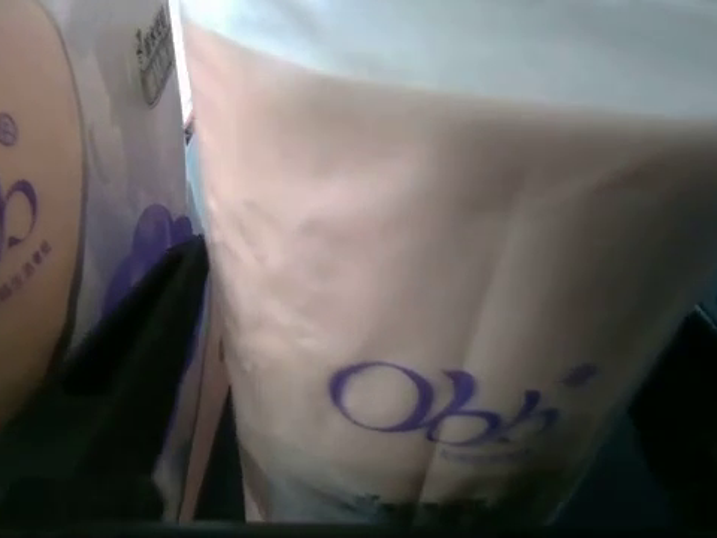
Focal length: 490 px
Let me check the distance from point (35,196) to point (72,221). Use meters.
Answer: The distance is about 0.013 meters.
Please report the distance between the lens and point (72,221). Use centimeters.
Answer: 10.8 centimeters from the camera.
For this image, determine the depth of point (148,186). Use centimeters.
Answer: Around 14.2 centimeters.
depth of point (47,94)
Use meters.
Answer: It's 0.097 meters away.
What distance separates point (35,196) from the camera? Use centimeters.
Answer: Approximately 9.6 centimeters.
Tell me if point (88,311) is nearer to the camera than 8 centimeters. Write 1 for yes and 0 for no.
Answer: 0
